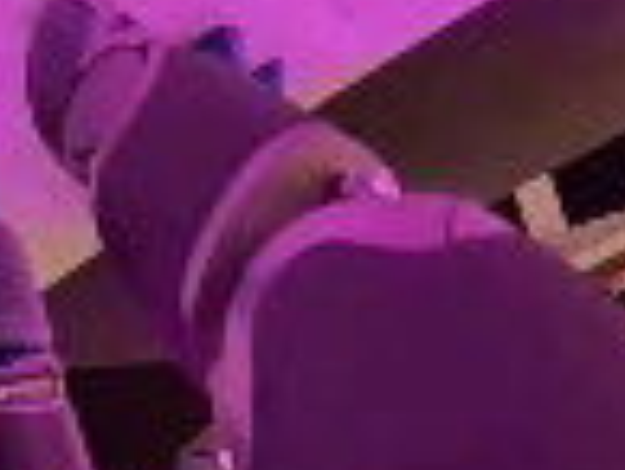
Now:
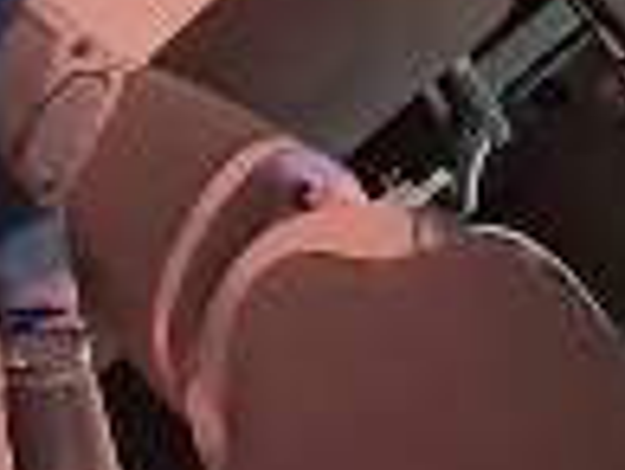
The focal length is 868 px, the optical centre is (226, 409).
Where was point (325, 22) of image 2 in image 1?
out of view
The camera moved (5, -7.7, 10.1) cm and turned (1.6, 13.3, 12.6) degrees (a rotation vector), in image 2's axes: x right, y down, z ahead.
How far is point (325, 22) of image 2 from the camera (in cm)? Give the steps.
Same point in image 1: out of view, so can't triangulate
Estimated depth ≈ 32.7 cm
